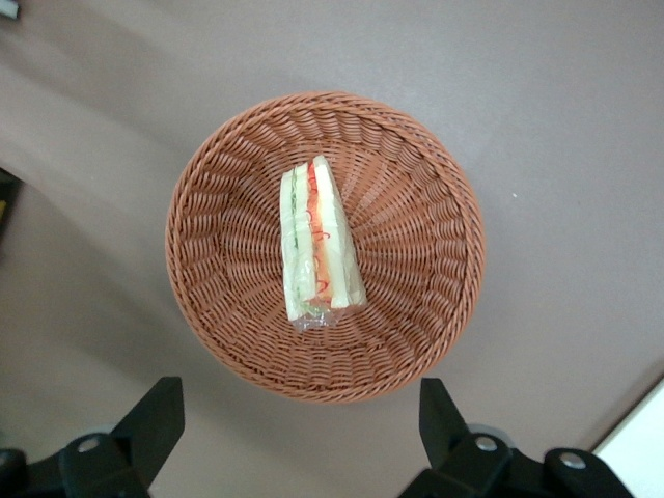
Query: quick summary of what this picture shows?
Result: A top-down view of a wrapped sandwich lying in a round brown woven basket on a grey surface, with two black gripper fingers at the bottom edge.
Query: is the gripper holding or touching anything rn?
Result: No, the gripper is open and isn't holding anything.
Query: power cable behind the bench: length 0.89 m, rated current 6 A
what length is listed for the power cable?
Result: The power cable is listed as 0.89 m long.
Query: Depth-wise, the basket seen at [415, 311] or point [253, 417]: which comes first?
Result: the basket seen at [415, 311]
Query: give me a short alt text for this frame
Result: Wrapped sandwich in a round woven basket
